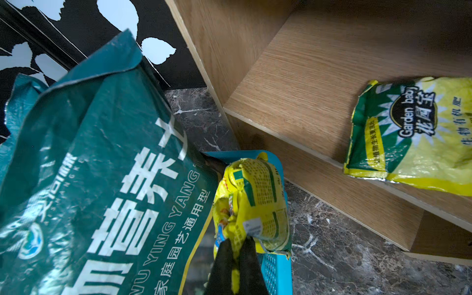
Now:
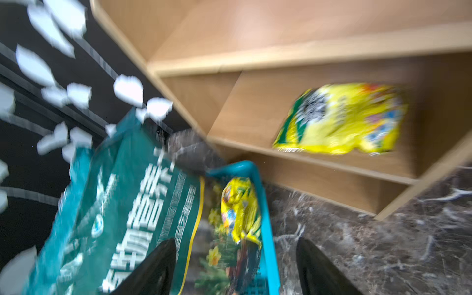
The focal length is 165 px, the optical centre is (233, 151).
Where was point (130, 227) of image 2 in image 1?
[95, 257]
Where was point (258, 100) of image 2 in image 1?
[305, 74]
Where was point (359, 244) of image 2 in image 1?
[379, 275]
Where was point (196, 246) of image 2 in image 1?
[193, 272]
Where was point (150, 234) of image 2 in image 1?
[129, 265]
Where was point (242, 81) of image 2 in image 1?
[282, 39]
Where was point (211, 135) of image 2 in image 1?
[229, 108]
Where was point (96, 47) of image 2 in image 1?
out of view
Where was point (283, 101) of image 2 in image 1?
[346, 84]
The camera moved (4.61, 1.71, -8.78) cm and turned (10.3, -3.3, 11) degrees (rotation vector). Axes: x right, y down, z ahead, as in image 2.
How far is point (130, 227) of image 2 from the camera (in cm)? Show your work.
Match in image 1: (95, 257)
Lens distortion: small, but non-square pixels can throw off triangulation
Estimated depth ≈ 18.4 cm
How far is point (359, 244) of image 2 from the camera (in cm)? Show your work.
Match in image 1: (379, 275)
Lens distortion: small, but non-square pixels can throw off triangulation
Estimated depth ≈ 29.6 cm
